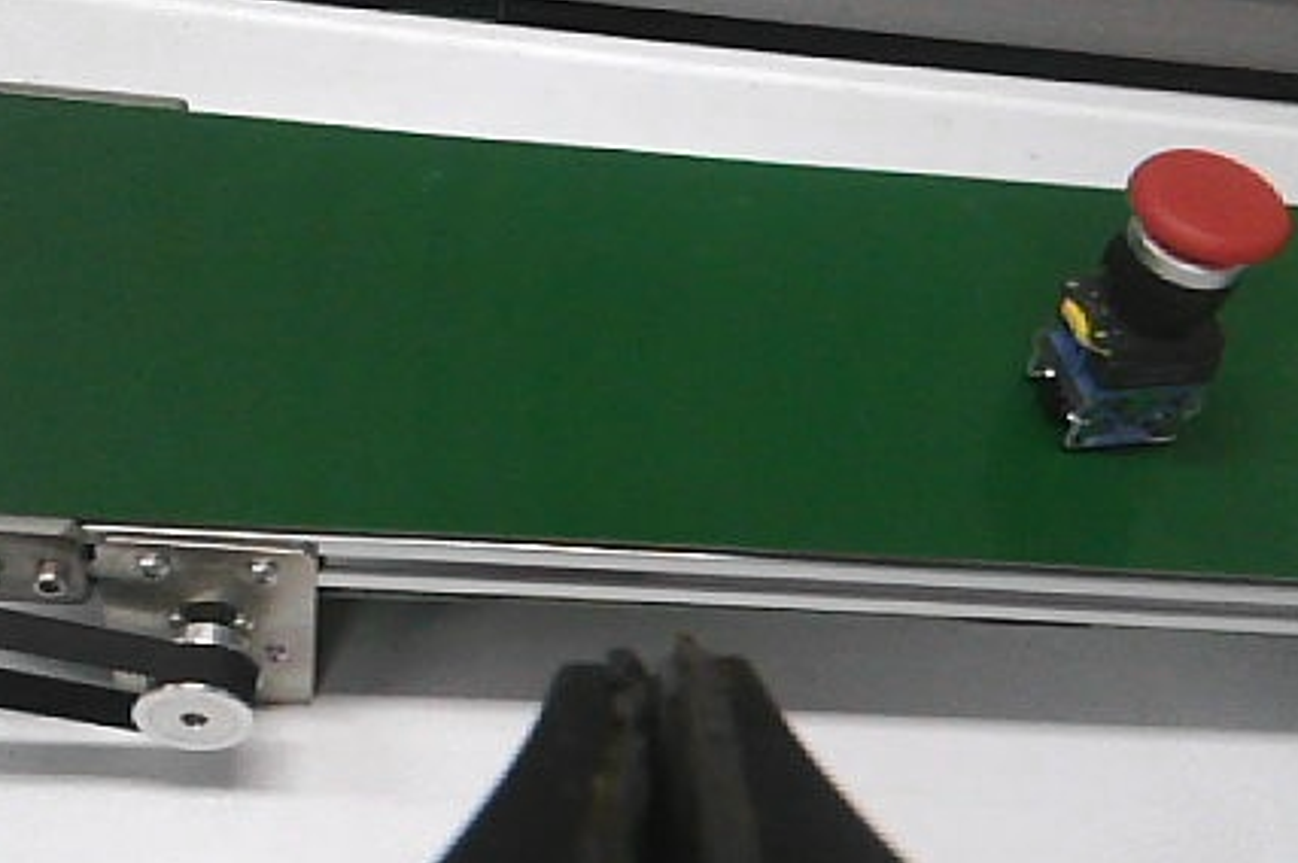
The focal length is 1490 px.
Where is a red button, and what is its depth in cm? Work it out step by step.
Location: (1211, 211)
Endpoints: (1135, 208), (1284, 208)
Size in the image = 1284 - 1135 = 149 px
True size ≈ 3.6 cm
Depth = focal length · true size / size in the image = 1490 · 3.6 / 149 = 36.0 cm
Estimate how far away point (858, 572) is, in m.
0.362
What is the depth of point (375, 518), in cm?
34.9
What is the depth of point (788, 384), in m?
0.396
